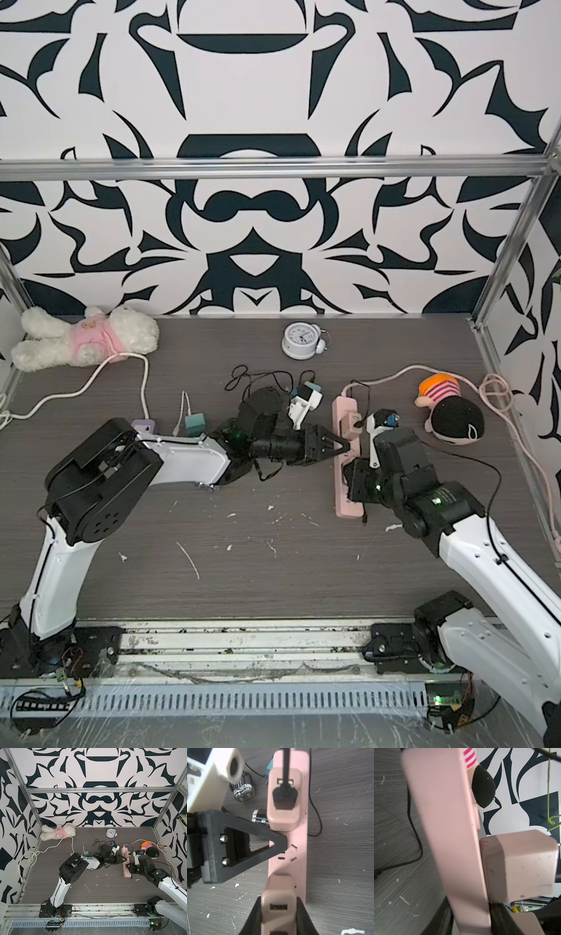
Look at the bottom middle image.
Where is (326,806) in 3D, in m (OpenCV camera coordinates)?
(0.095, -0.067, 0.212)

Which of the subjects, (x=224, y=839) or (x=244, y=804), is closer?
(x=224, y=839)

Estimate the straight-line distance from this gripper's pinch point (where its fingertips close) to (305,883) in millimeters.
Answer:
28

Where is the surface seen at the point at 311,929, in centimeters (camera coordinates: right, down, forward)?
(1.6, 4.3, 5.4)

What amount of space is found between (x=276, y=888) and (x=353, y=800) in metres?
0.215

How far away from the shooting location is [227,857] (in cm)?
10.1

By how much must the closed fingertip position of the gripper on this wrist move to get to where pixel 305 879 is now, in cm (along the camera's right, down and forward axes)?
(2.2, -1.4, 1.3)

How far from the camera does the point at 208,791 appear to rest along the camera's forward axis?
0.354 ft

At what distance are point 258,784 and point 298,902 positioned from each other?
295mm

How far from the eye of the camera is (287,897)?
70 millimetres

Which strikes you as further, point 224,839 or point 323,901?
point 323,901

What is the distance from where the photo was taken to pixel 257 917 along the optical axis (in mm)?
63

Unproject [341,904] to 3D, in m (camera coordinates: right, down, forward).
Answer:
(0.102, 0.098, 0.172)

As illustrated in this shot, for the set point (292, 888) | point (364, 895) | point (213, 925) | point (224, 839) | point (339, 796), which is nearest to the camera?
point (292, 888)

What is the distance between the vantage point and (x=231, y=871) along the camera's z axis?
10.1 cm

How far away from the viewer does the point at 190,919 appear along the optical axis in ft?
0.919

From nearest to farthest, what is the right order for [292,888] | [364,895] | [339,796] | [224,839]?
[292,888]
[224,839]
[364,895]
[339,796]

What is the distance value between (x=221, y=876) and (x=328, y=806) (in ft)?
0.697

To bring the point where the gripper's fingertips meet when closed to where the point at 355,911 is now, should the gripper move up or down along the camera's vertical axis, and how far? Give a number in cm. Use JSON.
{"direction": "down", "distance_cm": 5.3}

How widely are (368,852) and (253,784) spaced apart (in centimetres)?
28.5

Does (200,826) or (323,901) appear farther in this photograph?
(323,901)

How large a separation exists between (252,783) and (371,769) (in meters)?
0.257

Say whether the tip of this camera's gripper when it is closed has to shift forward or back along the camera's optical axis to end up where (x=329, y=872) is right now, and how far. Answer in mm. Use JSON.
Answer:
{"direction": "forward", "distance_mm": 92}

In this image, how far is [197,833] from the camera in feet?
0.316

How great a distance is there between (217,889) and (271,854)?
0.793ft

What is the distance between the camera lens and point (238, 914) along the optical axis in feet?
0.770

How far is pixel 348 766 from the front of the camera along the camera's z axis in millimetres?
211
